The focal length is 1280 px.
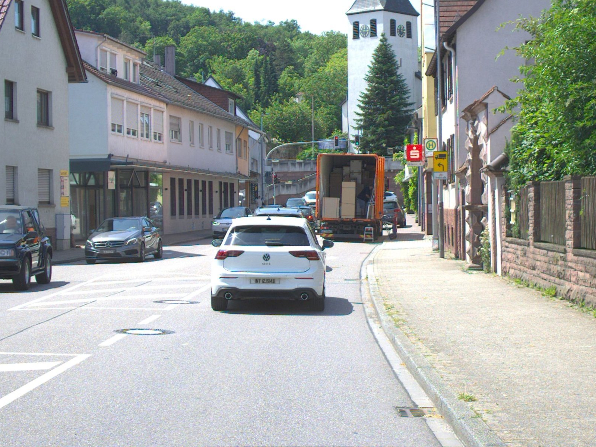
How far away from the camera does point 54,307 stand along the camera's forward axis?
20053 mm

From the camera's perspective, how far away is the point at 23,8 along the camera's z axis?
44.1m

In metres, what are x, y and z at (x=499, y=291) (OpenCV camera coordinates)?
(3.47, 1.16, 22.02)

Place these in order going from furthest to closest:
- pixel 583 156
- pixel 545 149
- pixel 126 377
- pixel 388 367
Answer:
pixel 545 149 → pixel 583 156 → pixel 388 367 → pixel 126 377

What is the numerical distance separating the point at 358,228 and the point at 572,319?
40913 millimetres

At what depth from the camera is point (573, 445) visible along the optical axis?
8.04 metres

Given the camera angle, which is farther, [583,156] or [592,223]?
[583,156]

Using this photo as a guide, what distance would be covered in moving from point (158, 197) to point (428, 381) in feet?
169

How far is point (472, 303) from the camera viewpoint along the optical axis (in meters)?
19.8

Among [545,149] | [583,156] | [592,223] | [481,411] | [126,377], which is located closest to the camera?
[481,411]

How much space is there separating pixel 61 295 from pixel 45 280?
9.68 feet

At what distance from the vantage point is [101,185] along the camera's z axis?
2339 inches

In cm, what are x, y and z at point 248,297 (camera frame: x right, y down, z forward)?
(-73, 108, 1886)

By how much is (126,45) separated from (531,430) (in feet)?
171

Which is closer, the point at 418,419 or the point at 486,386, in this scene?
the point at 418,419

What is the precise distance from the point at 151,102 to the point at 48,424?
51295 millimetres

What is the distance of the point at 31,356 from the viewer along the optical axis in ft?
43.4

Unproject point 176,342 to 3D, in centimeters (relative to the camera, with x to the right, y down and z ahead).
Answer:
(-142, 138, 1484)

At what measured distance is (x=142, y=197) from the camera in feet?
196

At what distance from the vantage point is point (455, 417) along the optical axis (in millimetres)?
9503

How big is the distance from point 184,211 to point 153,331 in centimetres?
5155

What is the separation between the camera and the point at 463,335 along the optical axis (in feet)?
49.3

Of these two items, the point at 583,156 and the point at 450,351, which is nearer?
the point at 450,351
